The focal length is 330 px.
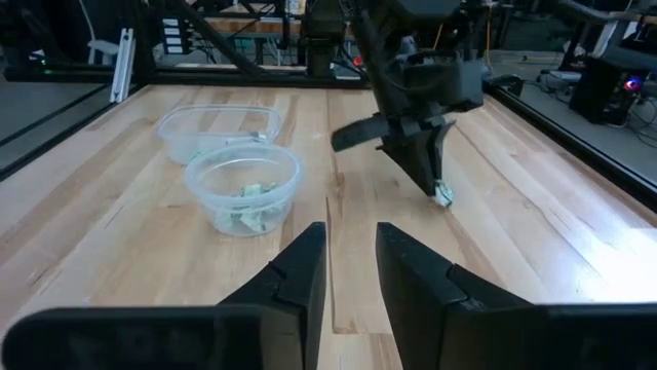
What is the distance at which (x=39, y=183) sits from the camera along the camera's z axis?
36.4cm

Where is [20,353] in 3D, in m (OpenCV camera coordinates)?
(-0.031, 0.017, 0.033)

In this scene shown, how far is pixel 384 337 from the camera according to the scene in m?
0.224

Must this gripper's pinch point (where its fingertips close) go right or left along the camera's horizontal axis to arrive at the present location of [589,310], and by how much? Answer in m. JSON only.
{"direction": "right", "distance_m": 0.018}

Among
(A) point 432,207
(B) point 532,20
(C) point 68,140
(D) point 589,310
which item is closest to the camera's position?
(D) point 589,310

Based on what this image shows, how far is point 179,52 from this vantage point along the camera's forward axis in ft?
5.325

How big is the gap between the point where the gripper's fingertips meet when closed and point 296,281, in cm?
4.5

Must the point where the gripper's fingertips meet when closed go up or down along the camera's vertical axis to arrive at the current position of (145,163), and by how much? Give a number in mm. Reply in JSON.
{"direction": "up", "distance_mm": 43}

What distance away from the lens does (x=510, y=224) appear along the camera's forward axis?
0.334 m

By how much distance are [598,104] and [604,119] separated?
0.133 m

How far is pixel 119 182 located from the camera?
0.373 metres

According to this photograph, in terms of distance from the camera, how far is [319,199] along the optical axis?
14.12 inches

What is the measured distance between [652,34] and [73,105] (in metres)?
3.689

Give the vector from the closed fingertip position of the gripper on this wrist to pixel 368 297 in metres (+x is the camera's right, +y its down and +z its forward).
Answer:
(0.021, 0.068, 0.143)

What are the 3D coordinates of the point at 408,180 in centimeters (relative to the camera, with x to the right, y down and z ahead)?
(9.9, -0.4, 40.1)

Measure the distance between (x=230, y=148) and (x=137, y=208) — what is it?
0.111m

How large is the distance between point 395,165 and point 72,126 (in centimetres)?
47.4

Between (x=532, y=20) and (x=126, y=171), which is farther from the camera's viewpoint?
(x=532, y=20)

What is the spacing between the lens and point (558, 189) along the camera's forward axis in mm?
394

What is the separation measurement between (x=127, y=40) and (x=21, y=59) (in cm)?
23.7

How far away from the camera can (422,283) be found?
0.071 metres

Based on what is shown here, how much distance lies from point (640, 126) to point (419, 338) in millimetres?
3580

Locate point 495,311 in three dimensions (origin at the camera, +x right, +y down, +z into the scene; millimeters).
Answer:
(26, 19, 50)

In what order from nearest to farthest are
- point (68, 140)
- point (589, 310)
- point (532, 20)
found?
1. point (589, 310)
2. point (68, 140)
3. point (532, 20)

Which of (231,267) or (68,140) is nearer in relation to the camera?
(231,267)

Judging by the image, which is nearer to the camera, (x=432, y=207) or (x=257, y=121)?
(x=432, y=207)

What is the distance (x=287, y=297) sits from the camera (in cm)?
6.1
